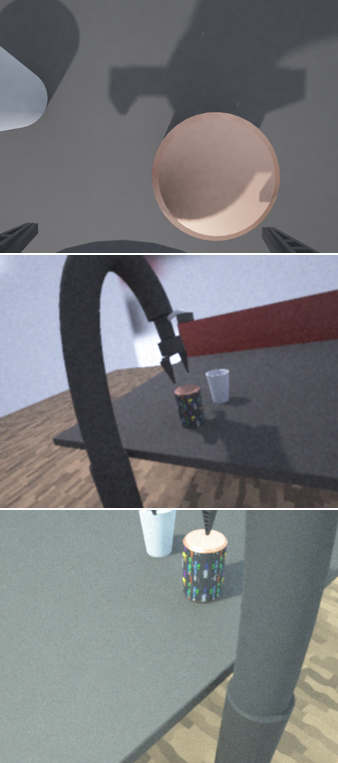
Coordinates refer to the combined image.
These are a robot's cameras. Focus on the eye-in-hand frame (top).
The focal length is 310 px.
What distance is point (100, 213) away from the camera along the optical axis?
283 mm

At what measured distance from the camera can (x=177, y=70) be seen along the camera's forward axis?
28.8 cm

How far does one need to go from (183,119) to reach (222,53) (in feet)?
0.233

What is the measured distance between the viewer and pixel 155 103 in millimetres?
287

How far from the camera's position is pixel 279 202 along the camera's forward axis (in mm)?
284

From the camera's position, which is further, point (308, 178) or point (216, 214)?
point (308, 178)

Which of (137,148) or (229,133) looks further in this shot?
(137,148)

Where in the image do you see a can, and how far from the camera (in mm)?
(215, 176), 175 mm

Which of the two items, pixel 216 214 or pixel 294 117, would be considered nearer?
pixel 216 214

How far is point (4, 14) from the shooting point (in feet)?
0.946

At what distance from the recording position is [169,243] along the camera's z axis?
28.2 centimetres

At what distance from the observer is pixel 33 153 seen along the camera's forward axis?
0.933 ft

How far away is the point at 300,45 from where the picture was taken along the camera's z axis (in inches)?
11.39

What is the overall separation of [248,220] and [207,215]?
23 mm

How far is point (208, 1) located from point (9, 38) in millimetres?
188

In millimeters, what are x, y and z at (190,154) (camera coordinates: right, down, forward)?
(12, 16, 175)

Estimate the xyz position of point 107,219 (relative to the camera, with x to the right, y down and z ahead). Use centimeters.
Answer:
(-5.6, 8.5, 28.3)

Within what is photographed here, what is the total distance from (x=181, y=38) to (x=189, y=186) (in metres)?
0.162
